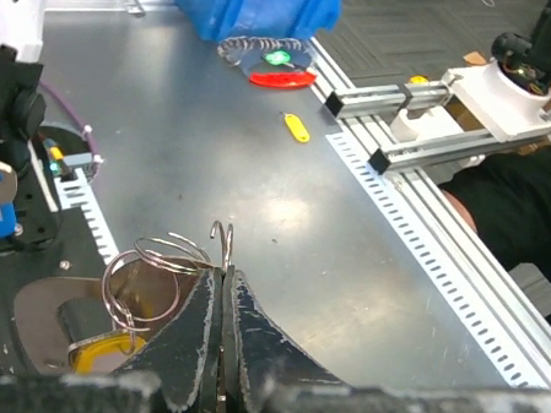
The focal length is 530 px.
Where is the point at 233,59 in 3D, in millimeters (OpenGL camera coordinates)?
(-61, 210, -754)

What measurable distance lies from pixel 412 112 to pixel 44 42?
0.548m

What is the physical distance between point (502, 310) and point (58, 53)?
0.623m

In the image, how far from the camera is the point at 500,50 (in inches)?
33.83

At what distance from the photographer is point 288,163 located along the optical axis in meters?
0.671

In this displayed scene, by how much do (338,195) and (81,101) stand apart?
328 millimetres

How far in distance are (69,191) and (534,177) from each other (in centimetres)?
78.7

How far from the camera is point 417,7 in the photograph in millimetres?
3316

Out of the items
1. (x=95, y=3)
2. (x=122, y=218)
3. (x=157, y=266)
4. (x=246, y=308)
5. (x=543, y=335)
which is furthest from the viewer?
(x=95, y=3)

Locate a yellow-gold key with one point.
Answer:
(103, 348)

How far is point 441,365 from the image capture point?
0.564m

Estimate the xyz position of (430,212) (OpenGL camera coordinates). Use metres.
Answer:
(0.202, -0.008, -0.720)

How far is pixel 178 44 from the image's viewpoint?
0.736 meters

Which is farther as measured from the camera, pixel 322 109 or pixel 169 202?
pixel 322 109

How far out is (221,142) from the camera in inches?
25.42

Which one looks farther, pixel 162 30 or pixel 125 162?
pixel 162 30

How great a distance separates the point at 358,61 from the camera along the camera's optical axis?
8.545 feet

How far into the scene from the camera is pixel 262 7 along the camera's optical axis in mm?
758
